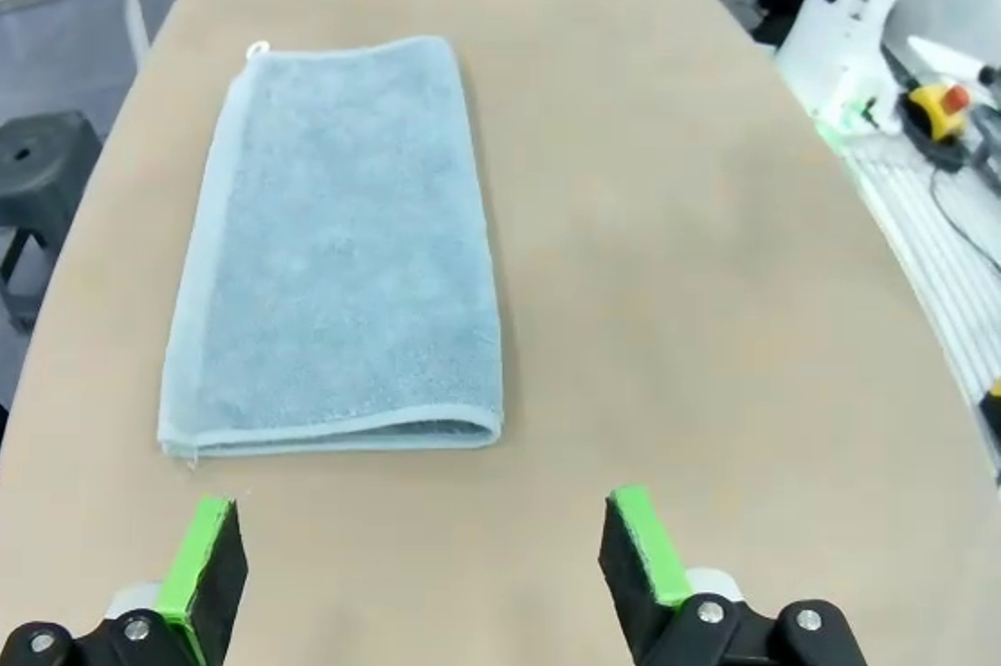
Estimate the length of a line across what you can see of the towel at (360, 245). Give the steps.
Actual span: about 18.0 cm
Edge pixels: (187, 252), (486, 241)
Span in pixels = sqrt((486 - 187)^2 + (252 - 241)^2) = 299 px
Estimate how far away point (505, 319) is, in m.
0.36
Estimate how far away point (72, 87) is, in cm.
199.9
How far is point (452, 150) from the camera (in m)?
0.44
